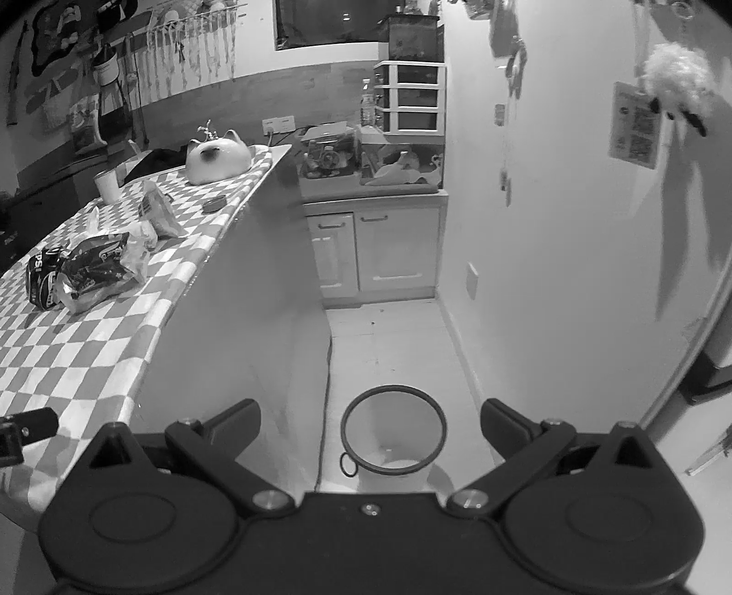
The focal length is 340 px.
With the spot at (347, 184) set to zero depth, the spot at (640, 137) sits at -41.0 inches.
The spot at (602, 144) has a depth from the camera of 15.3 inches.
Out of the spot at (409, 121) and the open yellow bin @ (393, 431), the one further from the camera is the spot at (409, 121).
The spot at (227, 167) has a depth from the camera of 28.9 inches.
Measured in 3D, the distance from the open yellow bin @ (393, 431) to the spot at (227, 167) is 33.6 inches.
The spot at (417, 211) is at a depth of 51.9 inches.
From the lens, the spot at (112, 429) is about 2.6 inches away.
